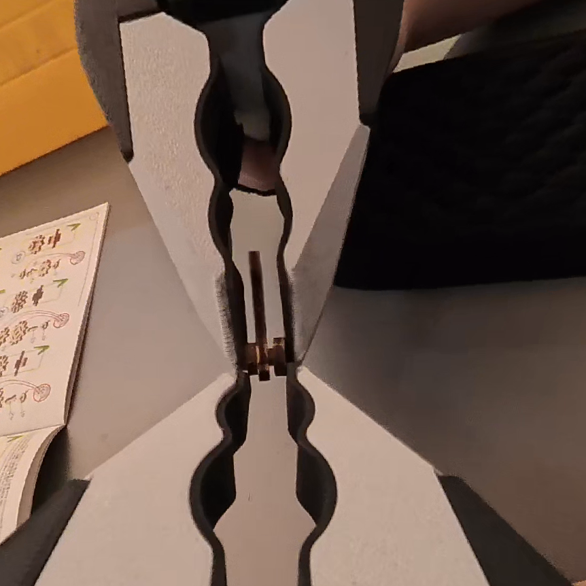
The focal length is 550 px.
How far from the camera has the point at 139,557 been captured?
7.2 cm

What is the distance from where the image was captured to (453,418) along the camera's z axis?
192 millimetres

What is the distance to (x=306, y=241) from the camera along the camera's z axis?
0.149m

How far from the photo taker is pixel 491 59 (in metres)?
0.283

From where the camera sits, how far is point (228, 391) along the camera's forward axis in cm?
11.8

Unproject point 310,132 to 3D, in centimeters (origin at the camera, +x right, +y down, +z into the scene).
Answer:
(0.4, -3.9, 15.9)

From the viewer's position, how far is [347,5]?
0.558ft

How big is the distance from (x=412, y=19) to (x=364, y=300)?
0.140 m

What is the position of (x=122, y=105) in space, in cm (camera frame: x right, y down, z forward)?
(-4.8, -4.9, 16.9)

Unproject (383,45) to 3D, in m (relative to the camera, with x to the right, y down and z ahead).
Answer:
(0.023, -0.061, 0.166)

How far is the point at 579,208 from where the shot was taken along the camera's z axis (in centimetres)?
21.3

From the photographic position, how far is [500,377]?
0.647 feet

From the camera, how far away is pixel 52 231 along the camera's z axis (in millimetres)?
351
